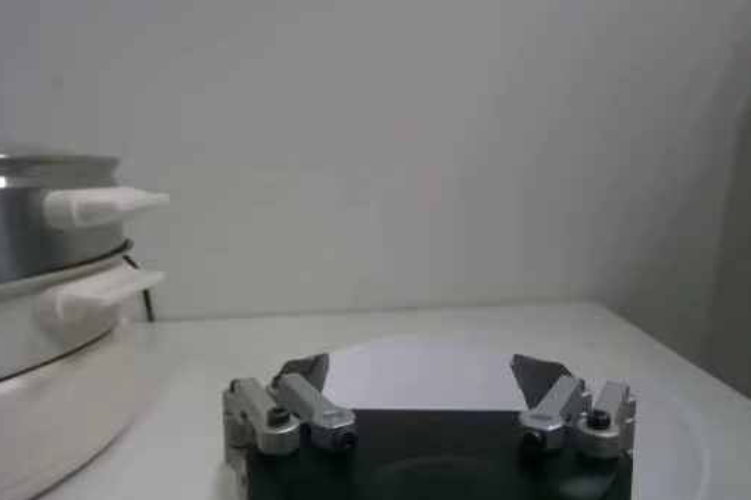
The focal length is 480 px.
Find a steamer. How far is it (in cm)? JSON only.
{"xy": [11, 316], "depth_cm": 28.8}
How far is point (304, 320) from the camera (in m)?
0.65
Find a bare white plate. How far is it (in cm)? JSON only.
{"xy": [497, 376], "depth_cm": 44.9}
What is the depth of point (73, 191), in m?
0.31
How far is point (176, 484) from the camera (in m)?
0.33
